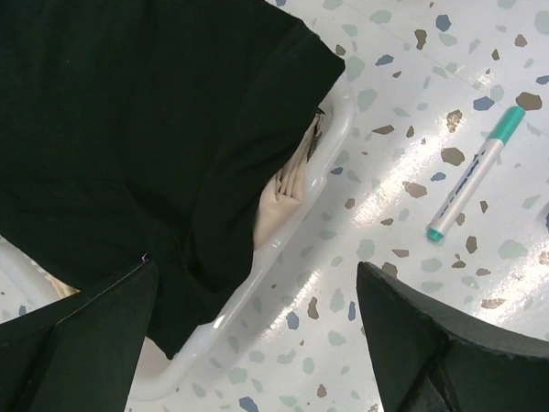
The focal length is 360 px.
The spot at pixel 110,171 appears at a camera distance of 235 mm.
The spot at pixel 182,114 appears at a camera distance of 226 mm.
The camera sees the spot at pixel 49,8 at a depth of 230 mm.
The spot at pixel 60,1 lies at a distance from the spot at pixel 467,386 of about 289 mm.
